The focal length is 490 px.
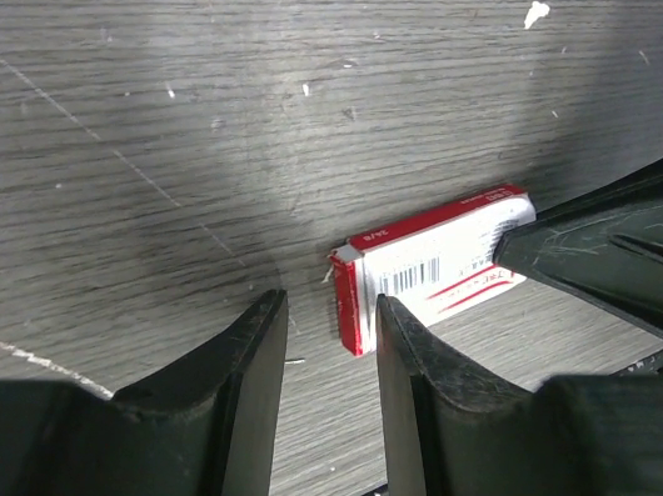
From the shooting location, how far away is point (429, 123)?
0.497 feet

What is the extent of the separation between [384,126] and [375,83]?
0.043 feet

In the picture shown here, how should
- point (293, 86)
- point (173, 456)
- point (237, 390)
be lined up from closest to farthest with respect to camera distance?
point (173, 456) < point (237, 390) < point (293, 86)

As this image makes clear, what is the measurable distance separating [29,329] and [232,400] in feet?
0.244

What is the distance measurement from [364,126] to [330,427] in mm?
113

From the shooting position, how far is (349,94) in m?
0.135

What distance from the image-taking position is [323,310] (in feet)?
0.530

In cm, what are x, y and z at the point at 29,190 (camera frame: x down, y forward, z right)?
(-1.3, 10.8, -6.7)

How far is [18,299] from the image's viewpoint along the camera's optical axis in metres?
0.116

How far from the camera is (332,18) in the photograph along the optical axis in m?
0.124

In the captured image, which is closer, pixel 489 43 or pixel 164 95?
pixel 164 95

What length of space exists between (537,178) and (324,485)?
14.8cm

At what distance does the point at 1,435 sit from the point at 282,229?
111 millimetres

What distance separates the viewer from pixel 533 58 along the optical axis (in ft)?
0.527

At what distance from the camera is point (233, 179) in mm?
129

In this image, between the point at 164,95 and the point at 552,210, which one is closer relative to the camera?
the point at 164,95

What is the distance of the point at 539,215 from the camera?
0.172 m

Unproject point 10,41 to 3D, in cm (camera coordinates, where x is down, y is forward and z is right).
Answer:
(-4.1, 9.6, -6.3)

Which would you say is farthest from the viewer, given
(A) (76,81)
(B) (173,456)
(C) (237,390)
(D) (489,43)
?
(D) (489,43)

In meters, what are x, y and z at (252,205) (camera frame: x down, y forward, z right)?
(-0.012, 0.135, -0.022)

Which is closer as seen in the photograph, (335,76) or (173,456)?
(173,456)

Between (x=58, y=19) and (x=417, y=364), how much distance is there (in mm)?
98

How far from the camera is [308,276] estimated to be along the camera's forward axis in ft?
0.503
